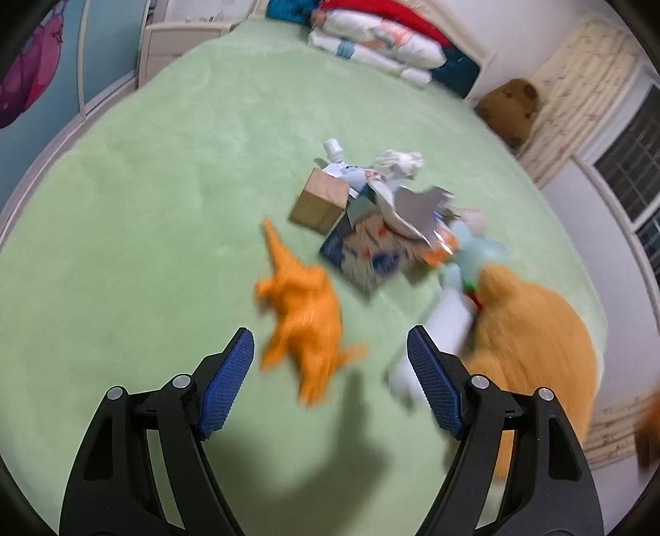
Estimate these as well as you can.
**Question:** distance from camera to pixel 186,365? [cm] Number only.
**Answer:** 11.3

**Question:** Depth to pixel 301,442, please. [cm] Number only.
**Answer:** 11.5

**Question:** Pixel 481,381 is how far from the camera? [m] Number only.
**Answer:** 0.070

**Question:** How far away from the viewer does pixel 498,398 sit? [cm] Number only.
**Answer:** 6.1

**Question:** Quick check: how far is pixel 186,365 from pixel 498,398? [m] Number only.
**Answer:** 0.143

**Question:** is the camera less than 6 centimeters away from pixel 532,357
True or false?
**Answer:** False

